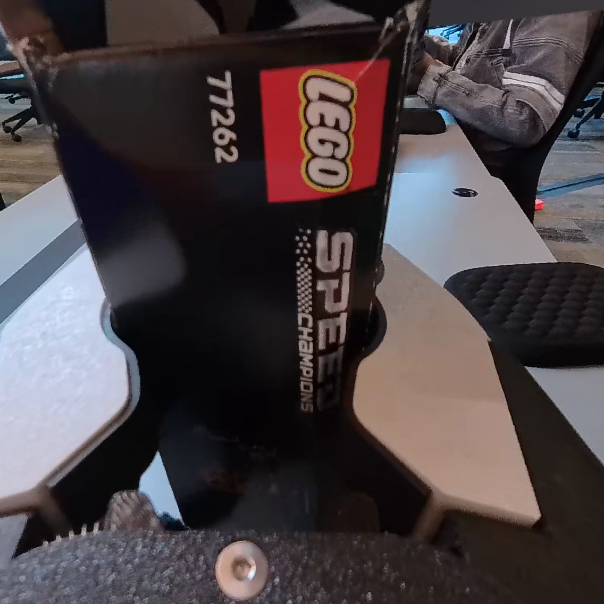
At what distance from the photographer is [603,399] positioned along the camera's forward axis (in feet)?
1.16

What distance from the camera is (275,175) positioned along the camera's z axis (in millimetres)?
68

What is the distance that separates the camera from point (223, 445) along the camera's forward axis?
0.353 feet

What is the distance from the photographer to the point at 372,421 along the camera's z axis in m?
0.07

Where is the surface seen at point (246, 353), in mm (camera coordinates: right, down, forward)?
(-12, 11, 90)

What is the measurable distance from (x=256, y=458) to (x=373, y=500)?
4.4 centimetres

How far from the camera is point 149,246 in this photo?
0.07 metres

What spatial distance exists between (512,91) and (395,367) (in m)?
1.06

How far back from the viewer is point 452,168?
767 mm

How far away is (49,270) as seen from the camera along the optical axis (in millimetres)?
477

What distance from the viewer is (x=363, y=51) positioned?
0.200 ft

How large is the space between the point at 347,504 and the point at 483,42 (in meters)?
1.18

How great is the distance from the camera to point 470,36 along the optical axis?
3.513 ft

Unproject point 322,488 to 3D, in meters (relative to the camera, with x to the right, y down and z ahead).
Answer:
(0.004, 0.047, 0.114)

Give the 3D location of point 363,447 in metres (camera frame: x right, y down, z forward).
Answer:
(0.009, 0.023, 0.073)

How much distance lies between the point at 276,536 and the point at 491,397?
47 mm
